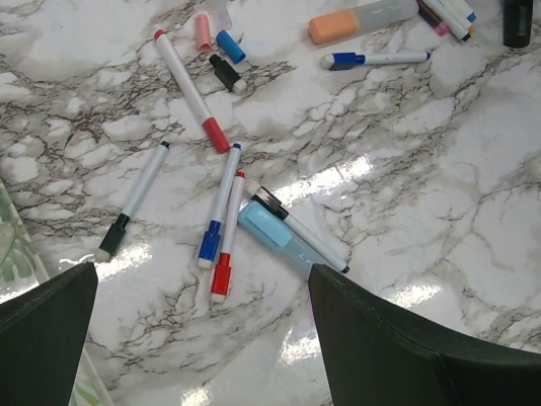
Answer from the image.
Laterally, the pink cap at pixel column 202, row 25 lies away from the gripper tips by 0.4 in to the left.
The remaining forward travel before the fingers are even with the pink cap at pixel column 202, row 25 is 11.2 in.
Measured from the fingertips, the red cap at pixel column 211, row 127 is 8.5 in away.
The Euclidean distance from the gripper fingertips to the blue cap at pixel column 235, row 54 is 10.6 in.
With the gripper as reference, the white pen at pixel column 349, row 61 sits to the right.
